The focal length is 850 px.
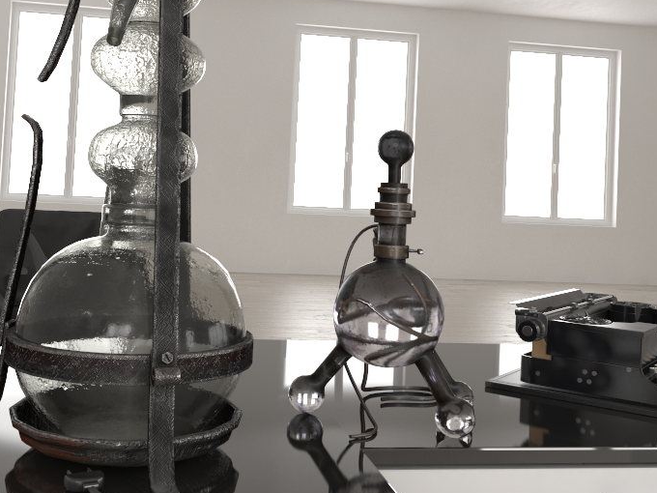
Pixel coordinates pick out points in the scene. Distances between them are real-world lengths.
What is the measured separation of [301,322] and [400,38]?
5.93 m

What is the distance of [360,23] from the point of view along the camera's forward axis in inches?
463

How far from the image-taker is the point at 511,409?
1.03 meters

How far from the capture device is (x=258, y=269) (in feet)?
38.4

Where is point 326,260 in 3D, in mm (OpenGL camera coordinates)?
(-37, -186, -11889)

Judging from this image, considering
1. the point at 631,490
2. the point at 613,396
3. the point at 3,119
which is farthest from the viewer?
the point at 3,119

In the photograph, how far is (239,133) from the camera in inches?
453

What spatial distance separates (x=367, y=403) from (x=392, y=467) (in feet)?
0.53

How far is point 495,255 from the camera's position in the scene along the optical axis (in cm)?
1241

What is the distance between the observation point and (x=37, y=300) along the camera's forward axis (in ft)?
2.38

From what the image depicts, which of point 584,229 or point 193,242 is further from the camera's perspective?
point 584,229

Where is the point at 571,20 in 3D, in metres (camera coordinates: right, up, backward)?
(3.57, 3.31, -12.42)

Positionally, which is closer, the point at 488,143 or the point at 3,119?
the point at 3,119

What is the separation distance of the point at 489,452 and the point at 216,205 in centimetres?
1080

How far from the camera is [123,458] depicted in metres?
0.71

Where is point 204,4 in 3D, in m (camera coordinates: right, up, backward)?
(-1.68, 3.28, -11.27)

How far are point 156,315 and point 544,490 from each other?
44cm

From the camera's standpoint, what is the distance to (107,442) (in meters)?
0.70

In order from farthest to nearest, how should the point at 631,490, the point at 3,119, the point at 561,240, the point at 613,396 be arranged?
the point at 561,240, the point at 3,119, the point at 613,396, the point at 631,490

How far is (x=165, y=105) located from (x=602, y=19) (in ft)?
41.6

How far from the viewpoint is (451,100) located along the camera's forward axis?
39.7ft

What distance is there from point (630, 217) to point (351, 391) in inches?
495

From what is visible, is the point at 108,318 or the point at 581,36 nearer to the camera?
the point at 108,318
